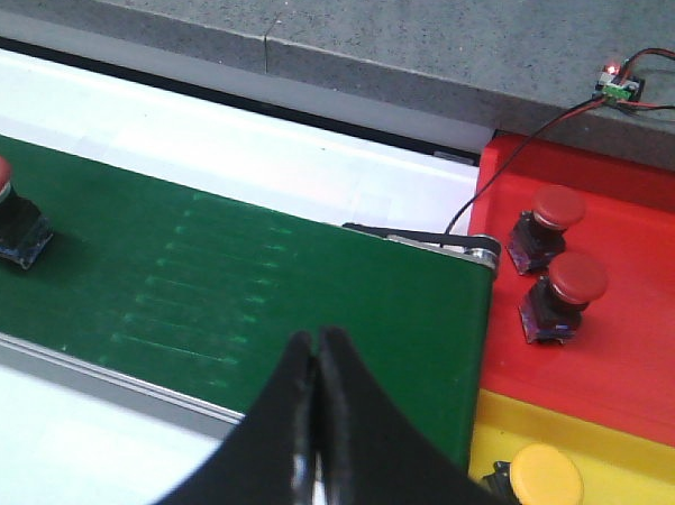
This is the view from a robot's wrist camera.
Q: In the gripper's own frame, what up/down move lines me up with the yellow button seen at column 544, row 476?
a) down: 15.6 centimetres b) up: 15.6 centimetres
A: a) down: 15.6 centimetres
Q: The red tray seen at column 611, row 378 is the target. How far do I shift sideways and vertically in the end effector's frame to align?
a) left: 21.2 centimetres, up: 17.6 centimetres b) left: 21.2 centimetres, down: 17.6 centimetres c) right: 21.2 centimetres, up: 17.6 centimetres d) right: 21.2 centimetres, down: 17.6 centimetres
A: d) right: 21.2 centimetres, down: 17.6 centimetres
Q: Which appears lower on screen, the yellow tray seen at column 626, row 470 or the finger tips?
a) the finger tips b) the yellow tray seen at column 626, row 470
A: b) the yellow tray seen at column 626, row 470
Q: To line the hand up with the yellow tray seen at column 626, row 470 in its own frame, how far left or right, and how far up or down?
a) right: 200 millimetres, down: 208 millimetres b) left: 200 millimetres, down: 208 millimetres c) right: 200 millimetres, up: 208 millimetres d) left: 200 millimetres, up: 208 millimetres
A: a) right: 200 millimetres, down: 208 millimetres
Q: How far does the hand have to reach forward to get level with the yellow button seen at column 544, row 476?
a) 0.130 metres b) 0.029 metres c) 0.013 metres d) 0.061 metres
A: a) 0.130 metres
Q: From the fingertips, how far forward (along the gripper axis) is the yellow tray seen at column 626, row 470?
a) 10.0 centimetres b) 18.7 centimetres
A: b) 18.7 centimetres
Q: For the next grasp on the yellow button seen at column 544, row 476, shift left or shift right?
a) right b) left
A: a) right
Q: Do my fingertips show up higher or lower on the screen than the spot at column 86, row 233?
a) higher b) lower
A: b) lower
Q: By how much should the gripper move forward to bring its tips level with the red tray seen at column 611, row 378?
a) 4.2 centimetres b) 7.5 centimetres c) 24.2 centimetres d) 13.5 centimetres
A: c) 24.2 centimetres
